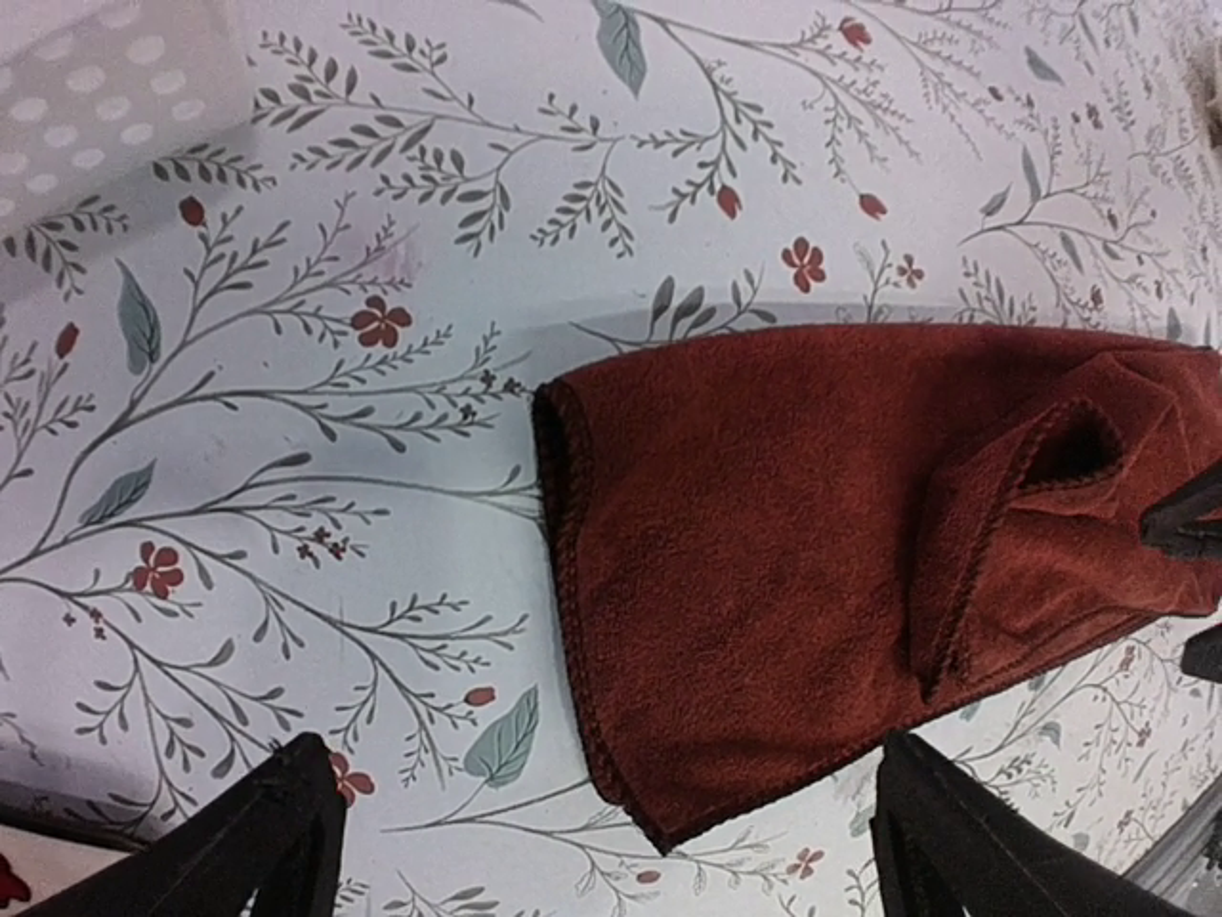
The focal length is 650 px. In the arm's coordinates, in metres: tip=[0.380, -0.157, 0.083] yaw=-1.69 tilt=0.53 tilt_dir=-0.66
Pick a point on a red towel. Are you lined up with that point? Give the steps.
Red towel: at (825, 535)
Spot straight below the gripper: (524, 641)
Error right in the image ≈ 0.090 m
Error up in the image ≈ 0.026 m
Image right, in the arm's axes = (cos(yaw), sin(yaw)) = (cos(-1.69), sin(-1.69)) = (-0.119, -0.993)
Image up, in the arm's axes = (-sin(yaw), cos(yaw)) = (0.993, -0.119)
Move = error right × image right + error up × image up = 0.090 × (-0.119, -0.993) + 0.026 × (0.993, -0.119) = (0.015, -0.092) m
Target = tip + move = (0.380, -0.157) + (0.015, -0.092) = (0.395, -0.249) m
Distance to move = √(0.015² + (-0.092)²) = 0.093 m
Lined up (within 0.02 m)? 0.093 ≥ 0.02, so no
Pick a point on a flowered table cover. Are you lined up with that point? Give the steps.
Flowered table cover: at (277, 344)
Spot straight below the gripper: (524, 641)
Error right in the image ≈ -0.065 m
Error up in the image ≈ 0.079 m
Image right, in the arm's axes = (cos(yaw), sin(yaw)) = (cos(-1.69), sin(-1.69)) = (-0.119, -0.993)
Image up, in the arm's axes = (-sin(yaw), cos(yaw)) = (0.993, -0.119)
Move = error right × image right + error up × image up = -0.065 × (-0.119, -0.993) + 0.079 × (0.993, -0.119) = (0.086, 0.055) m
Target = tip + move = (0.380, -0.157) + (0.086, 0.055) = (0.466, -0.102) m
Distance to move = √(0.086² + 0.055²) = 0.102 m
Lined up (within 0.02 m)? 0.102 ≥ 0.02, so no
